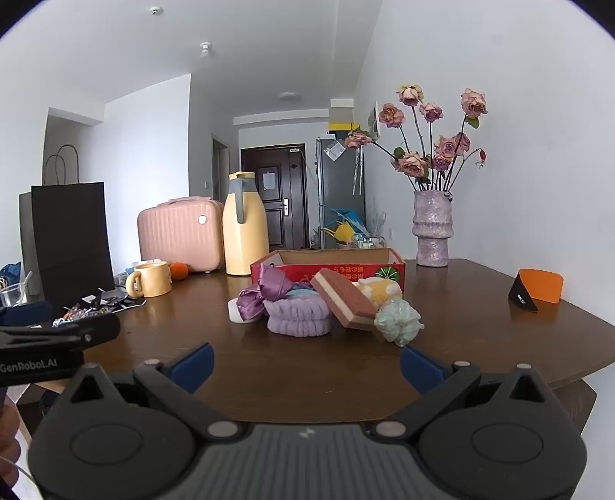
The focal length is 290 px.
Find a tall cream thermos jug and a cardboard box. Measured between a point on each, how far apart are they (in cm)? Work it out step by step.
Tall cream thermos jug: at (244, 219), depth ≈ 80.6 cm
Cardboard box: at (300, 269), depth ≈ 60.2 cm
Offset across the image ≈ 22.4 cm
Depth offset = 80.6 - 60.2 = 20.4 cm
Distance = sqrt(offset across the image^2 + depth offset^2) = sqrt(22.4^2 + 20.4^2) = 30.3 cm
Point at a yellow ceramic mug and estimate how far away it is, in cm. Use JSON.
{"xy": [150, 280], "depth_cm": 64.8}
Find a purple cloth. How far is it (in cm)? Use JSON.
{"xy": [272, 285], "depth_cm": 42.7}
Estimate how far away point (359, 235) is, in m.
2.720
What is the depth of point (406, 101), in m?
0.663
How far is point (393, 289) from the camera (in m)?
0.471
